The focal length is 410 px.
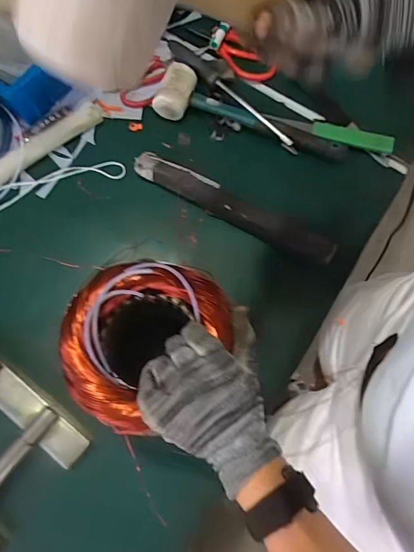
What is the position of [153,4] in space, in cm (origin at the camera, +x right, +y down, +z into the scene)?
(-1.9, -9.6, 14.5)

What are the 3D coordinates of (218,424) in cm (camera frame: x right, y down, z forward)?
(0.9, 11.5, 32.0)

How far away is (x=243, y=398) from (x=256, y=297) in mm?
257

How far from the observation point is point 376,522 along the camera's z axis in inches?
15.46

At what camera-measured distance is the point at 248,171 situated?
25.28 inches

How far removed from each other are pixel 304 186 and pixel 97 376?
1.476 feet

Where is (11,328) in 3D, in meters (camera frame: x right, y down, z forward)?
(-0.266, 0.071, 0.560)

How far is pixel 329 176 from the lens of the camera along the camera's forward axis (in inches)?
24.63

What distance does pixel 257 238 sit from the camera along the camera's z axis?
566 mm

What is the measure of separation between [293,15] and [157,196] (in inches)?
15.24

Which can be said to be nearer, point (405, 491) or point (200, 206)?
point (405, 491)

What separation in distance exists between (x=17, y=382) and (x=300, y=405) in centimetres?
38.0

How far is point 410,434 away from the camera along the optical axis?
309 millimetres

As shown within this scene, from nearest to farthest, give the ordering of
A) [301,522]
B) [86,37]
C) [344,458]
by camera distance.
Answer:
[86,37], [301,522], [344,458]

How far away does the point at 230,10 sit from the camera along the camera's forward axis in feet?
0.67

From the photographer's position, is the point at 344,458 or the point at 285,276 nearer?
the point at 344,458

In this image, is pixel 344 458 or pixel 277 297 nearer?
pixel 344 458

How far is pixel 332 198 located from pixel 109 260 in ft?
1.17

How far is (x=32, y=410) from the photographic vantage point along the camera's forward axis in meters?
0.48

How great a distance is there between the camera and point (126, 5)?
14.1 cm

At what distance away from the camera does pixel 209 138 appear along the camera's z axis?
60.9 cm

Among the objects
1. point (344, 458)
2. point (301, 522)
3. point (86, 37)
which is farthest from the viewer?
point (344, 458)

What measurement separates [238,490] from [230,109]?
0.49m
